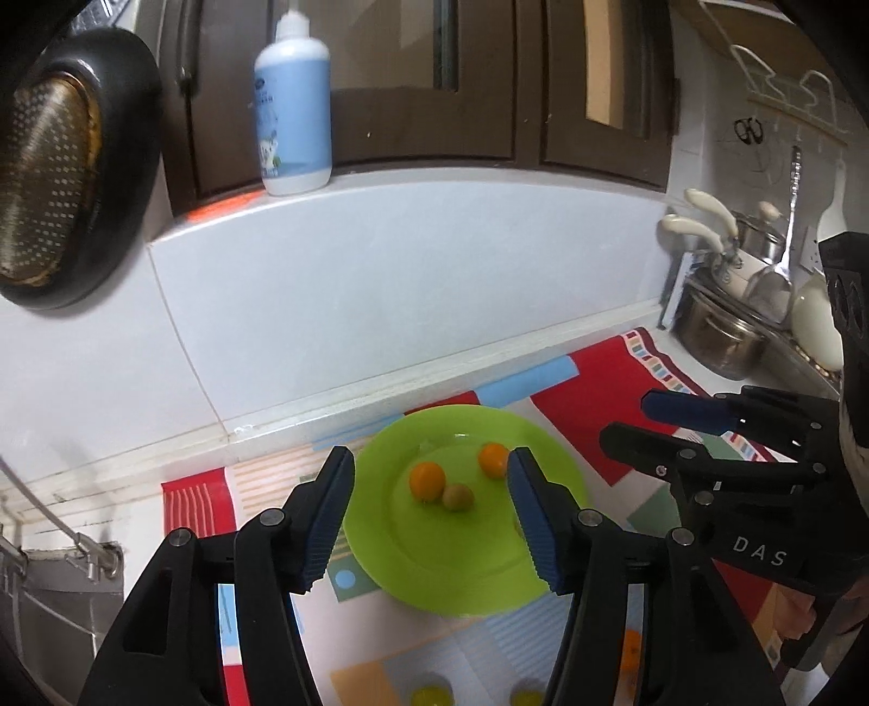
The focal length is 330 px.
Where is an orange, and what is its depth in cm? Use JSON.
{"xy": [427, 476], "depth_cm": 27.6}
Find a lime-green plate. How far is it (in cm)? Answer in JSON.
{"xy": [445, 562], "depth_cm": 23.8}
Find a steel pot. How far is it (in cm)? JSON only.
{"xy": [707, 322], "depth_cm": 41.1}
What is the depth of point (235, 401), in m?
0.278
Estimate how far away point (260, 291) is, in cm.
23.5
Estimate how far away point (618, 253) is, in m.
0.395
